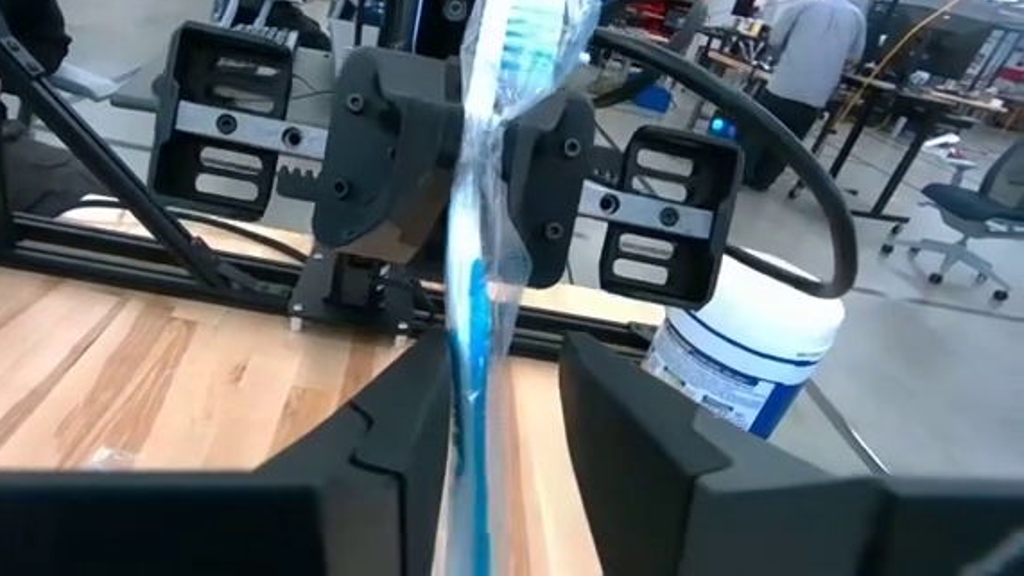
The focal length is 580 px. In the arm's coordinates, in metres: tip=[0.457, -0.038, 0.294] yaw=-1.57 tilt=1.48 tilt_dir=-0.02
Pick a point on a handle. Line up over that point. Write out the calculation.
Handle: at (465, 334)
Spot straight below the gripper: (506, 353)
Error right in the image ~ -0.009 m
Error up in the image ~ -0.003 m
Image right, in the arm's axes = (cos(yaw), sin(yaw)) = (cos(-1.57), sin(-1.57)) = (0.001, -1.000)
Image up, in the arm's axes = (-sin(yaw), cos(yaw)) = (1.000, 0.001)
Move = error right * image right + error up * image up = -0.009 * (0.001, -1.000) + (-0.003) * (1.000, 0.001) = (-0.003, 0.009) m
Target = tip + move = (0.457, -0.038) + (-0.003, 0.009) = (0.454, -0.029) m
Length of the move = sqrt((-0.003)**2 + 0.009**2) = 0.009 m
Lined up before the move (within 0.02 m)? 0.009 < 0.02, so yes
